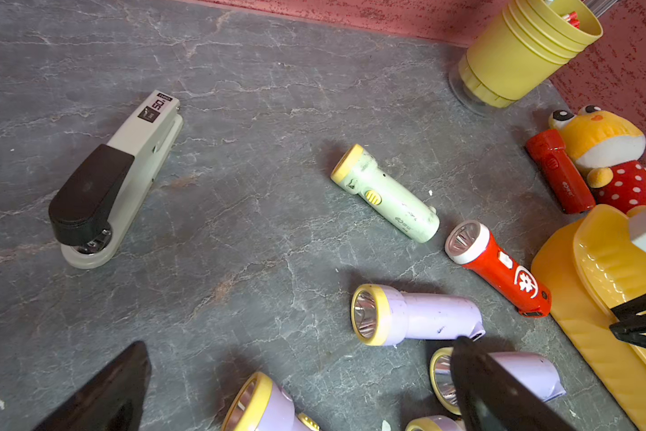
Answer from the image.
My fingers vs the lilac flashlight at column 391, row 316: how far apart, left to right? Something like 2.9 in right.
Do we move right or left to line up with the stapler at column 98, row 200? That's left.
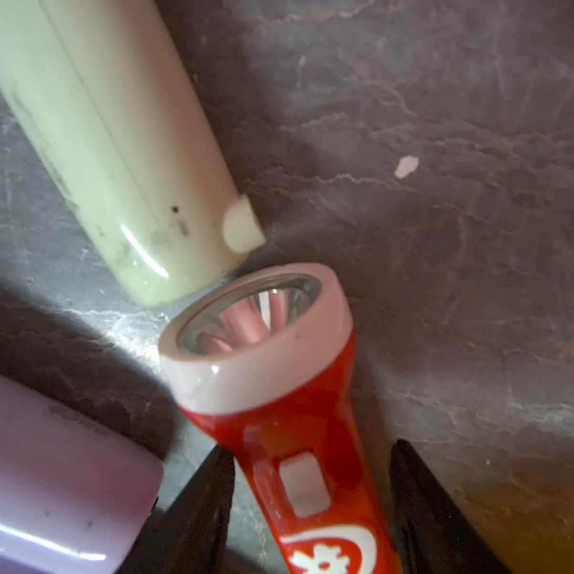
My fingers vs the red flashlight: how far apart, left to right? Something like 0.4 in left.
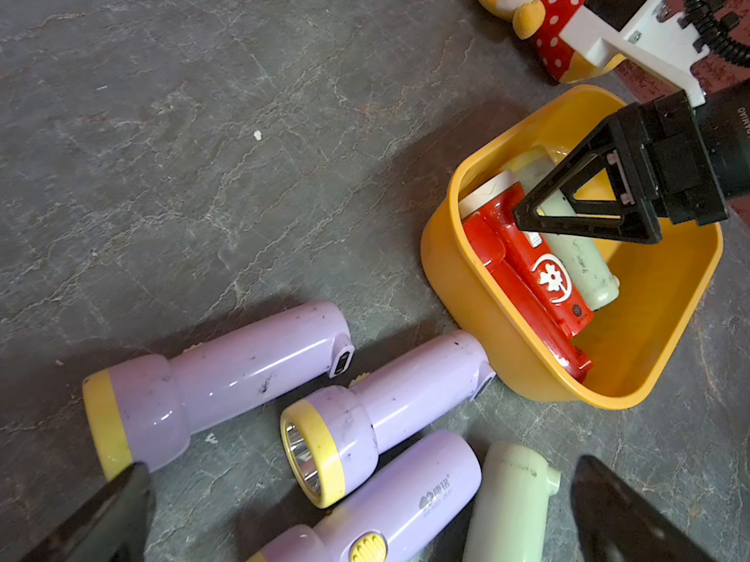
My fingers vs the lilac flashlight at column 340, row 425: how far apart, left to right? Something like 0.4 in left.
